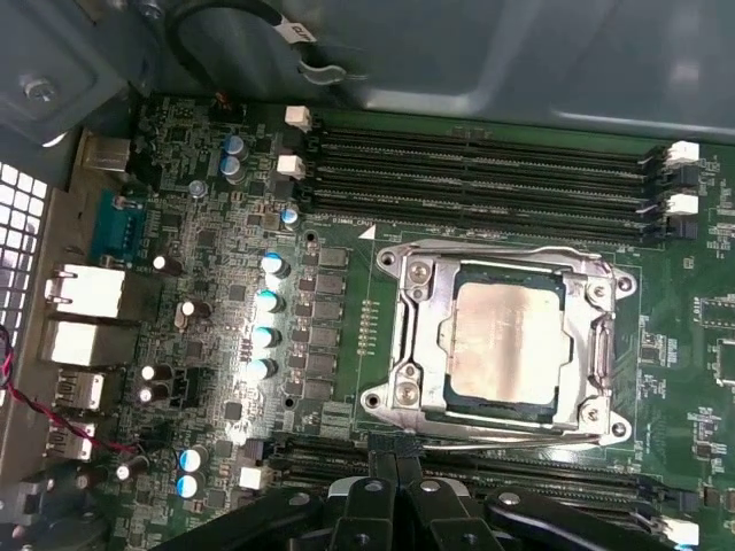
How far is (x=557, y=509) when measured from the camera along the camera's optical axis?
0.332 feet

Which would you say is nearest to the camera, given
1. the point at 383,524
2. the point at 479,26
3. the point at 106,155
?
the point at 383,524

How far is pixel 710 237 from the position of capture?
18.4 cm

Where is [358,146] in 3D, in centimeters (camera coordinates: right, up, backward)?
(-0.3, 5.7, -19.2)

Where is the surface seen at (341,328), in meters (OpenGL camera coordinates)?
(-0.010, -0.019, -0.184)

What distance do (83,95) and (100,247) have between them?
0.064m

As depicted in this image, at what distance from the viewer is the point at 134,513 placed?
0.177 m

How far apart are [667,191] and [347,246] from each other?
4.96 inches

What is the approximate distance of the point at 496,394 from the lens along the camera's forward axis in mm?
171

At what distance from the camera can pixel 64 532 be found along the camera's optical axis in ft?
0.532

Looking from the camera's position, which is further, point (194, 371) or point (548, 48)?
point (194, 371)

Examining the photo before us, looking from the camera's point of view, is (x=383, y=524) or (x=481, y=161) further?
(x=481, y=161)

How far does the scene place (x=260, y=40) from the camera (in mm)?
160

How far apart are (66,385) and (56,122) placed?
3.69 inches

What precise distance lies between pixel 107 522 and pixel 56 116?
15.0 centimetres

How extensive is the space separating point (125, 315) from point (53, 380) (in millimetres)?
37

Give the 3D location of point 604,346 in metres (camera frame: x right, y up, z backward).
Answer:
(0.092, -0.025, -0.174)

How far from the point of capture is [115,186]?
0.614 feet

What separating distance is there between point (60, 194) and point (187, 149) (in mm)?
55

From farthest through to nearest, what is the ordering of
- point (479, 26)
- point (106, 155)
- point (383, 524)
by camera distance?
point (106, 155) > point (479, 26) > point (383, 524)

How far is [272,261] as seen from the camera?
180 mm

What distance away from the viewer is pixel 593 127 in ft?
0.621
